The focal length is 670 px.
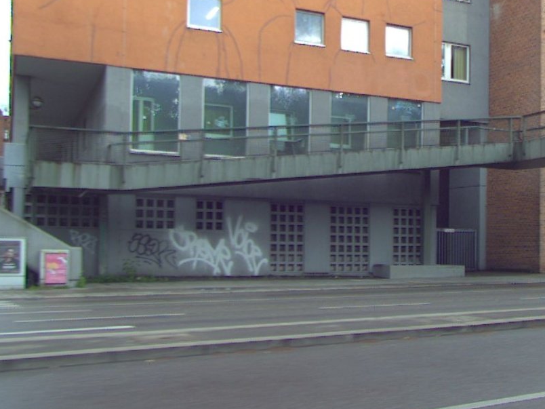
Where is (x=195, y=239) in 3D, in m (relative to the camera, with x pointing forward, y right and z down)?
(24.99, -2.87, 1.27)

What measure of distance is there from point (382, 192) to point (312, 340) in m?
20.0

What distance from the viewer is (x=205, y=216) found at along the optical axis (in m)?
25.3

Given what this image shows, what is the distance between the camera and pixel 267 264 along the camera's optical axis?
26104 mm

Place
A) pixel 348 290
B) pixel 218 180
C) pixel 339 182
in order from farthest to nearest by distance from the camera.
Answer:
pixel 339 182, pixel 218 180, pixel 348 290

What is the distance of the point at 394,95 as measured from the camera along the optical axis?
2859 centimetres

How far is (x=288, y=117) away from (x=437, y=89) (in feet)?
22.7

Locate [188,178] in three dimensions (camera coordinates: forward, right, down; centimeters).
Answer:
(2146, -270, -81)

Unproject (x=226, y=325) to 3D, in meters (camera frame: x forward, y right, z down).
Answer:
(9.07, -0.62, 1.58)

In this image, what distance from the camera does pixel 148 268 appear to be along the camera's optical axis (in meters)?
23.9

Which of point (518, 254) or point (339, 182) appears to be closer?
point (339, 182)

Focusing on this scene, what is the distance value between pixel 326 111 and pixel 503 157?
293 inches

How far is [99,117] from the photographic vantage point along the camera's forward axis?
24524mm

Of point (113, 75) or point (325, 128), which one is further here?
point (325, 128)

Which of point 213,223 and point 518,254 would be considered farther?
point 518,254

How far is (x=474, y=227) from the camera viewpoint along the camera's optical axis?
33.4 metres

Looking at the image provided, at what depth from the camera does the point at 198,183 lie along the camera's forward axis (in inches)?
987

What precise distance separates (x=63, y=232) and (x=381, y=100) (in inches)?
546

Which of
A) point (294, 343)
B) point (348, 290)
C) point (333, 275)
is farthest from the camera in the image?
point (333, 275)

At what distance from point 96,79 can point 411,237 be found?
14.3m

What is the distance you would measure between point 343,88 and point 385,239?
6.26 meters

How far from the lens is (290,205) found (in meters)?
26.6

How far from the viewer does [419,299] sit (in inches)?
588
